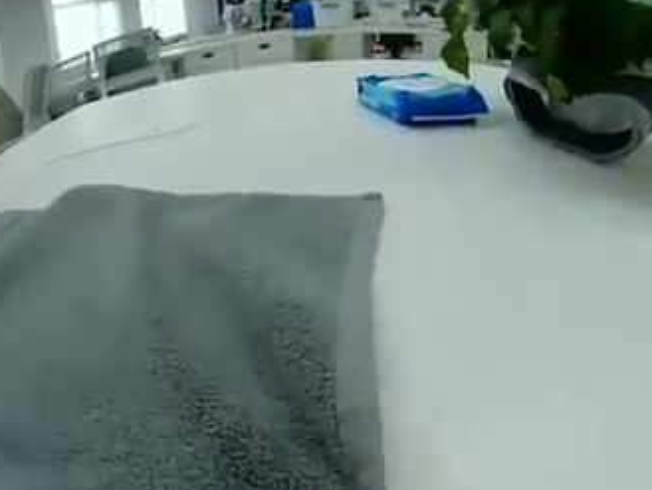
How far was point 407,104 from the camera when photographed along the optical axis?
44.3 cm

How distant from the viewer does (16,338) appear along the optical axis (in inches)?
7.28

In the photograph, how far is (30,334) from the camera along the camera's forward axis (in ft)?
0.610

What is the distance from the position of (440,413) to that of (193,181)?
30.2cm

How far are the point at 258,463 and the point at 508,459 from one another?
0.084m

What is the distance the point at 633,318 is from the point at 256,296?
186 millimetres

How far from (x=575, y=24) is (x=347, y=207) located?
0.270 meters

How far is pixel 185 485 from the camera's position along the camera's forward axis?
11.5 cm

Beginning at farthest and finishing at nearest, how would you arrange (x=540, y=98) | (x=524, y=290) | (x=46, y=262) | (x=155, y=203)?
(x=540, y=98)
(x=155, y=203)
(x=46, y=262)
(x=524, y=290)

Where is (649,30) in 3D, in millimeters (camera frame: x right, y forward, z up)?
(266, 251, 208)

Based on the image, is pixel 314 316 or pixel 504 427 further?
pixel 314 316

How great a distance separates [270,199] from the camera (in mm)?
277

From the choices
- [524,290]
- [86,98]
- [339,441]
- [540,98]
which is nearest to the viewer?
[339,441]

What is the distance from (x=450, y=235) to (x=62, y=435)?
0.229 m

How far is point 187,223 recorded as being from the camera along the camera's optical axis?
0.250m

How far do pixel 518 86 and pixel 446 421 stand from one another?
39.5 cm

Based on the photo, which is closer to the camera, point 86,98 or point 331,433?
point 331,433

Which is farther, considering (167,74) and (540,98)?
(167,74)

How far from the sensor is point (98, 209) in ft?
0.962

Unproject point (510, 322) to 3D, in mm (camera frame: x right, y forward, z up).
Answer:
(84, 175, -33)

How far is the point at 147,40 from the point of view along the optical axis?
2401 mm

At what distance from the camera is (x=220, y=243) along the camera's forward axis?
226 millimetres

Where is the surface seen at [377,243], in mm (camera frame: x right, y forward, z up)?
(30, 241, 1)
